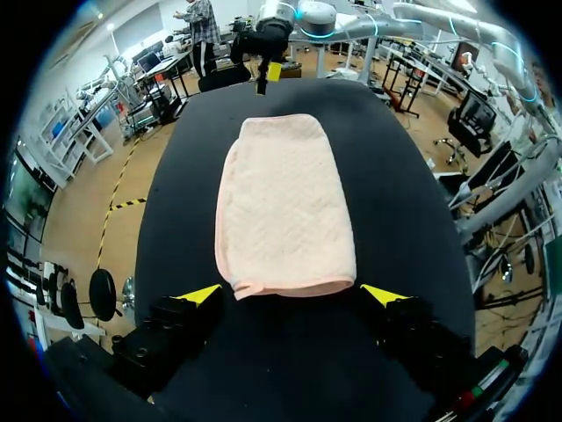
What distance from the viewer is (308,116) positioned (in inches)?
13.34

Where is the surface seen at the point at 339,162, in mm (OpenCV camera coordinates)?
(101, -110, 348)

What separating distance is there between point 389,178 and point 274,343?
0.358 m

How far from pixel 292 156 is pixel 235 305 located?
26.5 centimetres

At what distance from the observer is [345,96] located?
0.480 meters

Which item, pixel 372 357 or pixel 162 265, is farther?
pixel 162 265

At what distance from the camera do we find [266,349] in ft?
0.691

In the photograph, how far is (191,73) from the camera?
2383 millimetres

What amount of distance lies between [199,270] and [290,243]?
0.148 meters

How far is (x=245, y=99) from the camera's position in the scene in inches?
18.56

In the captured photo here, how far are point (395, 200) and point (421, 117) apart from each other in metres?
2.305

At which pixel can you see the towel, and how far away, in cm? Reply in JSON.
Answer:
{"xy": [283, 207], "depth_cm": 28.3}

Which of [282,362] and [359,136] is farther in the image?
[359,136]

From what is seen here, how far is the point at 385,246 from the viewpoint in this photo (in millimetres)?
272

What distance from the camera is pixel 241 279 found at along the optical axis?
0.710ft

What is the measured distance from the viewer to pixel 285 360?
203 mm

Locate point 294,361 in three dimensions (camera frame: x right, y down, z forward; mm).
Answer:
(9, 200, 202)

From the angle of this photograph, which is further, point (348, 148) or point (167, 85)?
point (167, 85)
